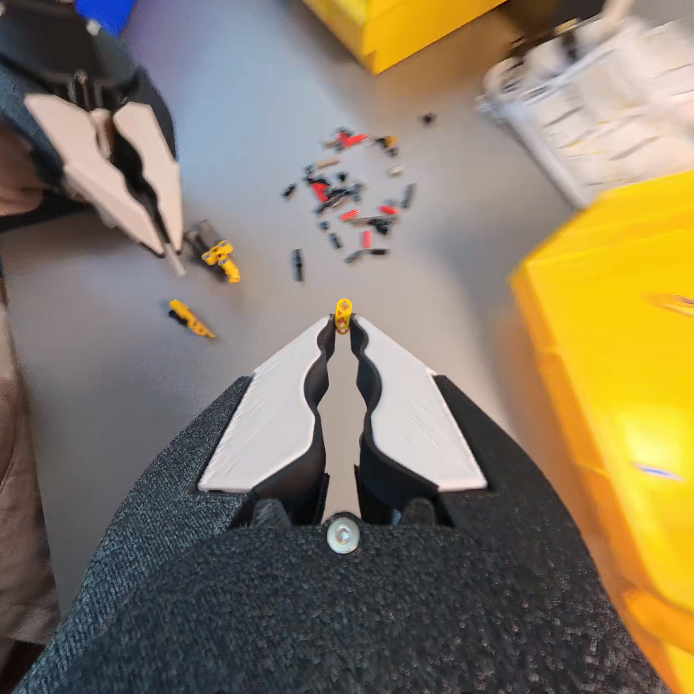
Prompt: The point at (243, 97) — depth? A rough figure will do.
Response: 0.32 m

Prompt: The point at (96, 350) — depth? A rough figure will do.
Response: 0.26 m

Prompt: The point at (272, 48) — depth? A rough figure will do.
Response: 0.33 m

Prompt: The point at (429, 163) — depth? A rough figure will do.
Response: 0.28 m

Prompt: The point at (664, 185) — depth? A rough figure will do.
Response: 0.15 m

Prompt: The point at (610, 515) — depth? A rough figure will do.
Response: 0.17 m

